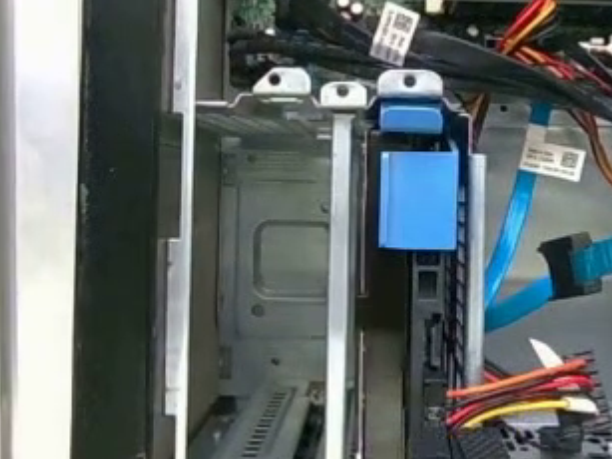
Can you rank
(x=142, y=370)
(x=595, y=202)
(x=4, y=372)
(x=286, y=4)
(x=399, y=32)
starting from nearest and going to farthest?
1. (x=142, y=370)
2. (x=399, y=32)
3. (x=286, y=4)
4. (x=595, y=202)
5. (x=4, y=372)

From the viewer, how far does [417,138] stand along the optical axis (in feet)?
0.702

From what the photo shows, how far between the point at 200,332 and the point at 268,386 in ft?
0.188

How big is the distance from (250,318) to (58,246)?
0.315 feet

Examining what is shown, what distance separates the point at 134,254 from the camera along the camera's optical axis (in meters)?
0.201

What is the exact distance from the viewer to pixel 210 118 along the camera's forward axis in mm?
273

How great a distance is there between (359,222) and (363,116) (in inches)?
1.15

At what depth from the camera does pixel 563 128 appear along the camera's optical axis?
34.9 centimetres

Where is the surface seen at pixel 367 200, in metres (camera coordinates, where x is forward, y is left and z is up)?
(0.216, -0.017, 0.008)

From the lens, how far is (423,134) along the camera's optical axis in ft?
0.701

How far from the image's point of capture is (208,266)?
347 mm

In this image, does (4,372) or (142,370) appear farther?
(4,372)

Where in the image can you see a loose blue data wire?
(605, 256)

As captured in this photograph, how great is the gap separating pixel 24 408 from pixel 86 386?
0.208 meters

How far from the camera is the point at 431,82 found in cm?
20.7

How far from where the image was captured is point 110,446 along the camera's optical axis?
204mm

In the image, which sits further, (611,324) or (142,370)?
(611,324)

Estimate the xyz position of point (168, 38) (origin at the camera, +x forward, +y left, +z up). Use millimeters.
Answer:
(202, 34, 48)

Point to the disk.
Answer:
(415, 196)
